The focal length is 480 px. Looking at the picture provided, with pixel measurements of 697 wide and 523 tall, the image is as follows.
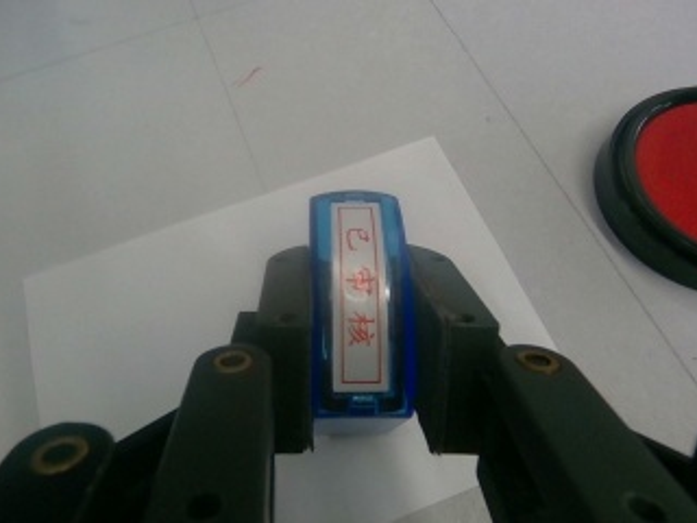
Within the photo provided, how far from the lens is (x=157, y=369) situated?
137 mm

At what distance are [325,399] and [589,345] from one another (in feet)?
0.29

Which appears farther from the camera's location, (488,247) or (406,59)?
(406,59)

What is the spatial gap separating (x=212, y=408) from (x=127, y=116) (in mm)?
151

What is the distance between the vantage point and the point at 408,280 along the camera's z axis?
0.310ft

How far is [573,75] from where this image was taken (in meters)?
0.18

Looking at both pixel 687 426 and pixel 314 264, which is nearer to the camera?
pixel 314 264

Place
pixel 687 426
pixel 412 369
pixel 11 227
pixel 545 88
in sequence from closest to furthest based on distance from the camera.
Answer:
pixel 412 369, pixel 687 426, pixel 11 227, pixel 545 88

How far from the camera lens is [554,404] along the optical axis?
63 millimetres

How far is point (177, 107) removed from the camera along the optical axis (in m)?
0.17

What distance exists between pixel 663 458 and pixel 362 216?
0.06 m

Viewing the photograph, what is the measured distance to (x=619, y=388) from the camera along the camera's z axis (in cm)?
13.6

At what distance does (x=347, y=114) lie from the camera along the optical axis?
174mm

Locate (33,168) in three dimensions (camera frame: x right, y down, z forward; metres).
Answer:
(-0.115, -0.034, 0.164)

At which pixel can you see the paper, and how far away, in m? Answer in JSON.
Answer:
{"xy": [168, 317], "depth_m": 0.143}

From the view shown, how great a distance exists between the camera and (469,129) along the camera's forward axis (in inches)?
6.74

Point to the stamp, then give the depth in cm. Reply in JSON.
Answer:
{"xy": [358, 312], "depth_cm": 9.1}

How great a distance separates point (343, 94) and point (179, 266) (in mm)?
87

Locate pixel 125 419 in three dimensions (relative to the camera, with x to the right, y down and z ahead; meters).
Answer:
(-0.064, 0.045, 0.131)
